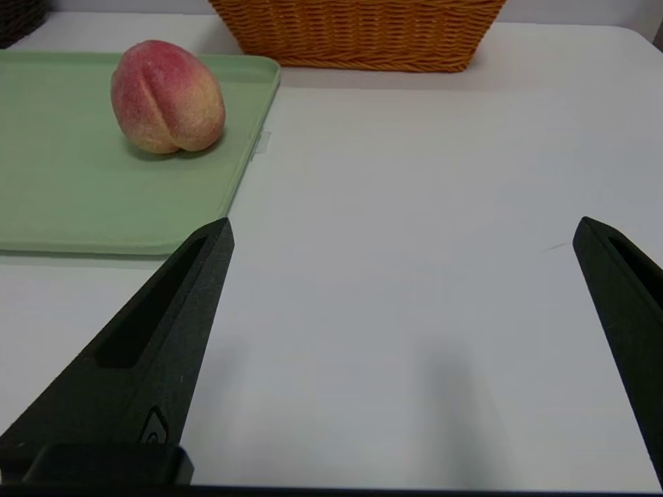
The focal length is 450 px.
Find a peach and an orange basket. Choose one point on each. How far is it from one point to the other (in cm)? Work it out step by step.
Peach: pixel (168, 102), depth ≈ 28.5 cm
Orange basket: pixel (373, 35), depth ≈ 41.2 cm
Difference across the image ≈ 17.0 cm
Depth difference = 41.2 - 28.5 = 12.7 cm
Straight-line distance = √(difference across the image² + depth difference²) = √(17.0² + 12.7²) = 21.2 cm
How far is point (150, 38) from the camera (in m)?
0.502
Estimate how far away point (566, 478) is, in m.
0.174
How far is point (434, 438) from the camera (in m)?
0.184
